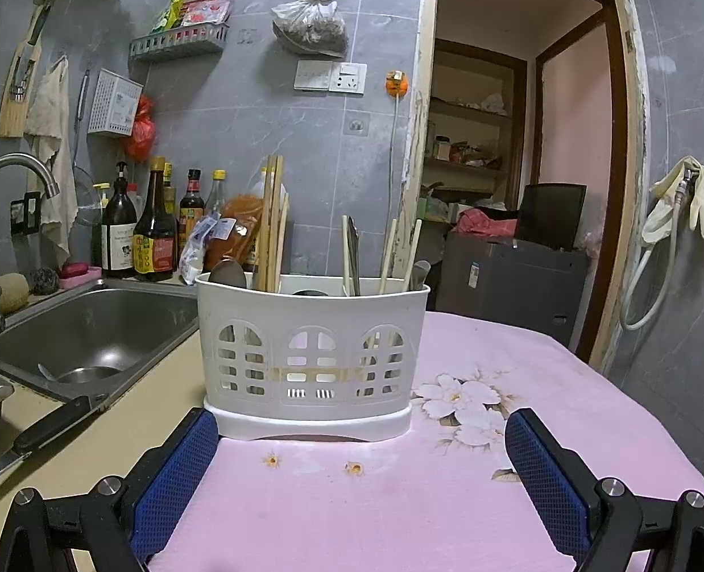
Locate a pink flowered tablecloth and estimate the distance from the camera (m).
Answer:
[356,543], 0.169 m

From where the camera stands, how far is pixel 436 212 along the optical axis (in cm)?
203.4

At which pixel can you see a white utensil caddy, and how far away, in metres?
(311, 349), 0.250 metres

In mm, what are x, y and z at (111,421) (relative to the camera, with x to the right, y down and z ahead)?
(-211, 112, 234)

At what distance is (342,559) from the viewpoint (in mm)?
156

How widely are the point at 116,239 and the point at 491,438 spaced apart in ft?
2.562

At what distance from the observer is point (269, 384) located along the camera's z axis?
255 mm

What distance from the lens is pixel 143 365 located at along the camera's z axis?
1.065 feet

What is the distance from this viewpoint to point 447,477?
0.761 ft

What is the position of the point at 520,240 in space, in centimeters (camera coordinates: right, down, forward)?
(83.6, -24.0, 159.0)

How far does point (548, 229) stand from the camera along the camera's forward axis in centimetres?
140.0

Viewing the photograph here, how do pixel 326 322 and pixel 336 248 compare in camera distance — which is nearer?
pixel 326 322

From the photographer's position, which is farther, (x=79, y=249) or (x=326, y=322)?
(x=79, y=249)

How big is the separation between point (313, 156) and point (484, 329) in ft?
1.830

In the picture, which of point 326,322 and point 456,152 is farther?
point 456,152

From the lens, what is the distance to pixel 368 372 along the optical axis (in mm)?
265

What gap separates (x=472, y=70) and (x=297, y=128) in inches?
71.02

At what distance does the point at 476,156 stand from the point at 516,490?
2150mm

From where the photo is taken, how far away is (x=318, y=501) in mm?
203
